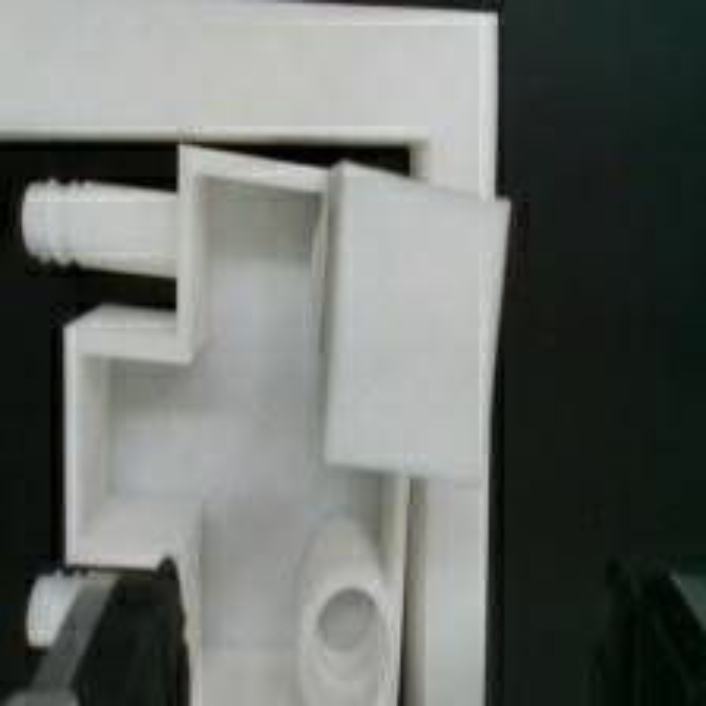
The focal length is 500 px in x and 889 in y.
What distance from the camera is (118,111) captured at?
0.137m

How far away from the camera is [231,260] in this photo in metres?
0.169

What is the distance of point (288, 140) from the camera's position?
14.7 cm

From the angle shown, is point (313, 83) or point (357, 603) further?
point (357, 603)

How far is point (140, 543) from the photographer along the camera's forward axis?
150mm

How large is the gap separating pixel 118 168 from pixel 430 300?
12.1 cm

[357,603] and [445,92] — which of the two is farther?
[357,603]

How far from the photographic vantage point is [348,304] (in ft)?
0.284

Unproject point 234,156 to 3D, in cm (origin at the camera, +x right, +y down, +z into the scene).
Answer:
(-3.5, -3.1, 14.2)

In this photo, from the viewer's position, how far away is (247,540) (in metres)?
0.178

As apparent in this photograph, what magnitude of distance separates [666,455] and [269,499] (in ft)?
0.507

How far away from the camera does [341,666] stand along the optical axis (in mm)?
171

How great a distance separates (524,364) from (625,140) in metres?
0.058

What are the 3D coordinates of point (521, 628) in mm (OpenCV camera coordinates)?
(64, 62, 196)

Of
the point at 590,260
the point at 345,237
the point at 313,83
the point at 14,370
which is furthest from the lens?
the point at 590,260

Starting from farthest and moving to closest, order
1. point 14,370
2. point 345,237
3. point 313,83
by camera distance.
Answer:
point 14,370, point 313,83, point 345,237

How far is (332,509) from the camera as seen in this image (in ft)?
0.594

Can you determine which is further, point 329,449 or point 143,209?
point 143,209

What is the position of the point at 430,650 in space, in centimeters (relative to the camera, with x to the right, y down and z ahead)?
(2.3, 5.6, 16.2)

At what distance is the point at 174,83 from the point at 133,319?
45mm

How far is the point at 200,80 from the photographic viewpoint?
13.9 centimetres

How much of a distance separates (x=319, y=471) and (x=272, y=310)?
1.45 inches

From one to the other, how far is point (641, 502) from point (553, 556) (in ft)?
0.123
